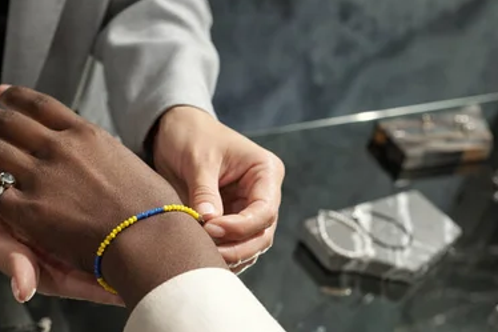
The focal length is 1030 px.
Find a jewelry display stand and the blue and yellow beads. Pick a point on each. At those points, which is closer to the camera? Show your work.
Jewelry display stand: pixel (382, 238), depth ≈ 83.5 cm
Blue and yellow beads: pixel (128, 224), depth ≈ 56.2 cm
Compare the depths: 56.2 < 83.5
Closer: blue and yellow beads
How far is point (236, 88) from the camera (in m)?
0.987
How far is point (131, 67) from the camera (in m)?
0.711
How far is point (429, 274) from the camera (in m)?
0.836
